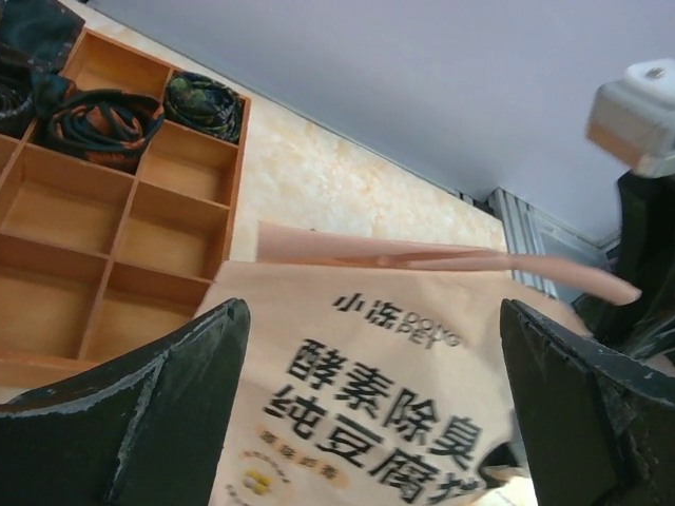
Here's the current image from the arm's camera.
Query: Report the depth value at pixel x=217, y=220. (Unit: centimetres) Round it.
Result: 45cm
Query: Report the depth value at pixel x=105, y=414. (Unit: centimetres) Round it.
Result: 7cm
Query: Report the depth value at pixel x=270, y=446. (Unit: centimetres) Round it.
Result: 22cm
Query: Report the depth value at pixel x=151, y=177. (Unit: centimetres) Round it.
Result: 47cm
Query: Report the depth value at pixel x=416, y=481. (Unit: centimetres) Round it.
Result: 22cm
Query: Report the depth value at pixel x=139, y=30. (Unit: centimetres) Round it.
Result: 61cm
